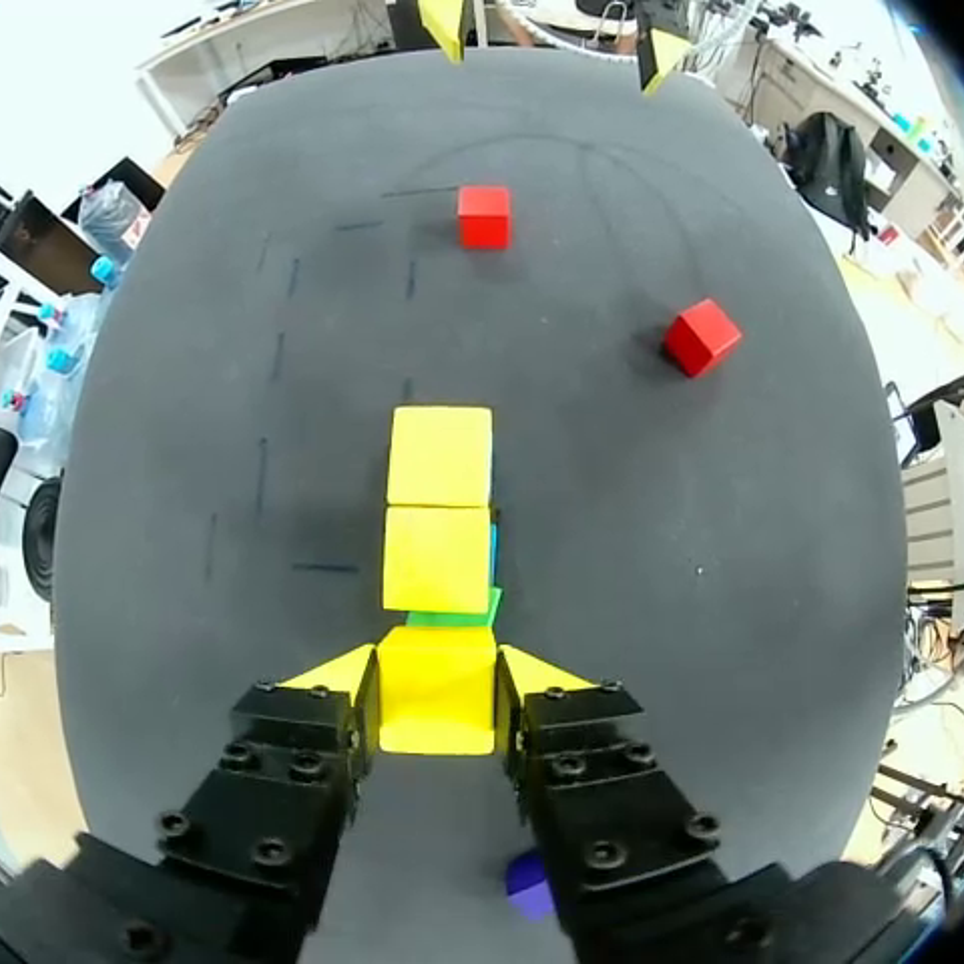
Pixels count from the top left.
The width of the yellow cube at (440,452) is 30 millimetres.
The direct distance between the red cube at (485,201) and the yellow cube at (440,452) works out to 190 millimetres.
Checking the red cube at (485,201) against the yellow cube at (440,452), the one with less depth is the yellow cube.
